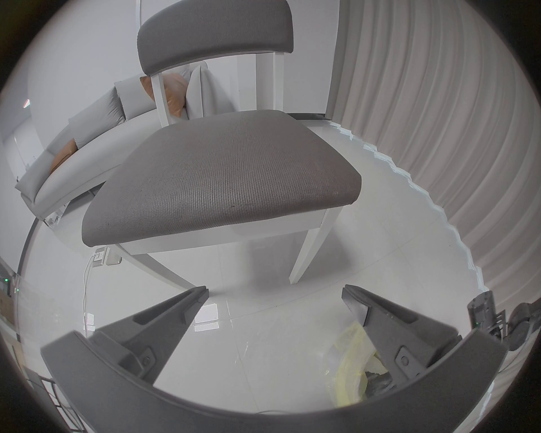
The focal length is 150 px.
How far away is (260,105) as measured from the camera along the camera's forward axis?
4.645 feet

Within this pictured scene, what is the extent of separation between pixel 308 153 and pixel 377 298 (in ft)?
0.56

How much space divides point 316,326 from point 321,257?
256 mm

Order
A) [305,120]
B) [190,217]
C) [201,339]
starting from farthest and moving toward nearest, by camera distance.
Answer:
[305,120]
[201,339]
[190,217]

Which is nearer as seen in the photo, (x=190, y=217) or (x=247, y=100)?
(x=190, y=217)

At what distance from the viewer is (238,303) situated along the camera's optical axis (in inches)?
17.57

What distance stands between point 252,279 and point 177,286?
0.842 feet

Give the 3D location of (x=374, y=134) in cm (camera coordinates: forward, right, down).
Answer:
(113.0, 102.9, -82.0)

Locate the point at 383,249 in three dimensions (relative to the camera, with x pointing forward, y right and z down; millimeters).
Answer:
(563, 521, 148)

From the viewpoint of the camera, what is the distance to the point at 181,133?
0.811 feet

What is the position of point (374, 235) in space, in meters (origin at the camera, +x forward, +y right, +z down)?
(0.612, 0.501, 0.084)

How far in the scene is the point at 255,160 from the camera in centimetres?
16.4

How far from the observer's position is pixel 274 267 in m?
0.53

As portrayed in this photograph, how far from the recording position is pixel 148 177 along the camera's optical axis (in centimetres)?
15.2

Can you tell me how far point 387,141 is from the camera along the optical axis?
39.95 inches

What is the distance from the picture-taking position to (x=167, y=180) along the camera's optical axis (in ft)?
0.48

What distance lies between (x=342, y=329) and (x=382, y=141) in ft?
4.91

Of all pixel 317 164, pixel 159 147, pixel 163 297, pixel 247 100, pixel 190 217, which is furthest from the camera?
pixel 247 100

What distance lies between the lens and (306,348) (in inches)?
13.93

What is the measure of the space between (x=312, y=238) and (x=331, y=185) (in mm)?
132

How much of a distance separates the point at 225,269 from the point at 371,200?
861 mm

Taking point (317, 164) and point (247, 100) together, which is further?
point (247, 100)
